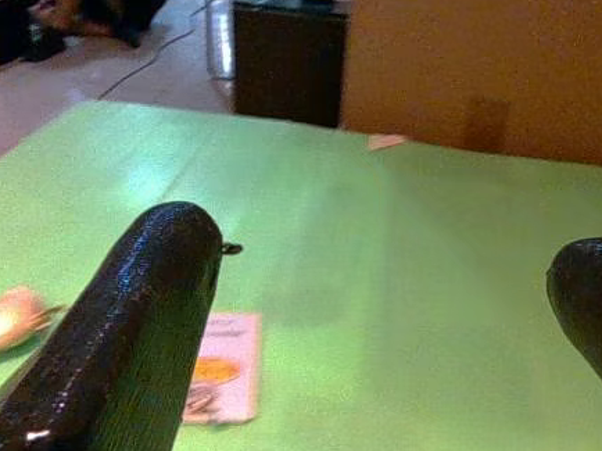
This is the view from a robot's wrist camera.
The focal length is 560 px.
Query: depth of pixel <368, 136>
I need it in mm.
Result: 601
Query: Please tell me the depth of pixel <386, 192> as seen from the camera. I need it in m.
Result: 0.505
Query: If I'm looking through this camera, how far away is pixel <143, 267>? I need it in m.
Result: 0.078
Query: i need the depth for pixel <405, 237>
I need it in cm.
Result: 44.6
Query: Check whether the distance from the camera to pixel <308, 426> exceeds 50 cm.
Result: no
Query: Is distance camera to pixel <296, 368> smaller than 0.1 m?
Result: no
